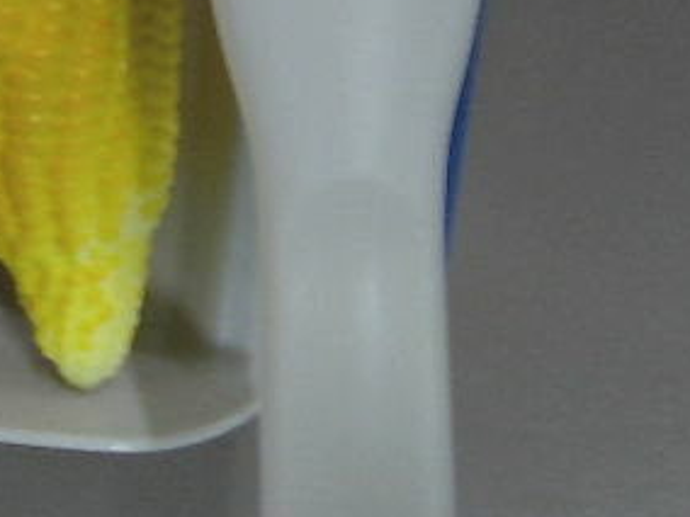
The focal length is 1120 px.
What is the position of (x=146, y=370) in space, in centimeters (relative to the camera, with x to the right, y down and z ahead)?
(-4.1, 2.3, 23.1)

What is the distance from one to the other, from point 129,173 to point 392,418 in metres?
0.086

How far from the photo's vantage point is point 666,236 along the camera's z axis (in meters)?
0.233

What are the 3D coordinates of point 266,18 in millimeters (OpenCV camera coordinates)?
(-9, -27, 124)

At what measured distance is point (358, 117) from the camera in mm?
124

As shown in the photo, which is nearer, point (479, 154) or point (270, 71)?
point (270, 71)

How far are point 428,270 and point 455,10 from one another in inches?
1.17

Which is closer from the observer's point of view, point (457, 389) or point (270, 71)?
point (270, 71)

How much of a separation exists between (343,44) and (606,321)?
0.134 meters

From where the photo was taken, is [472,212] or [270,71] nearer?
[270,71]

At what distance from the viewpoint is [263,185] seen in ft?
0.429

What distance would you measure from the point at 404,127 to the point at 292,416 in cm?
3.5

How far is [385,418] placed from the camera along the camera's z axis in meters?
0.127

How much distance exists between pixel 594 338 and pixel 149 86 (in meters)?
0.109

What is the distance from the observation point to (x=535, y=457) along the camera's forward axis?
250 millimetres

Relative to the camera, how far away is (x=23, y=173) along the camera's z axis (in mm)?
187

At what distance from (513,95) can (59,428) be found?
0.110m

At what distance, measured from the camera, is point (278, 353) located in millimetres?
129

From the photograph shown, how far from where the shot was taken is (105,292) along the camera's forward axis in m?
0.203

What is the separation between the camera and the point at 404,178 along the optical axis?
4.99 inches

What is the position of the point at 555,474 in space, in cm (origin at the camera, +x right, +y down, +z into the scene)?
(4.5, 4.6, 25.1)
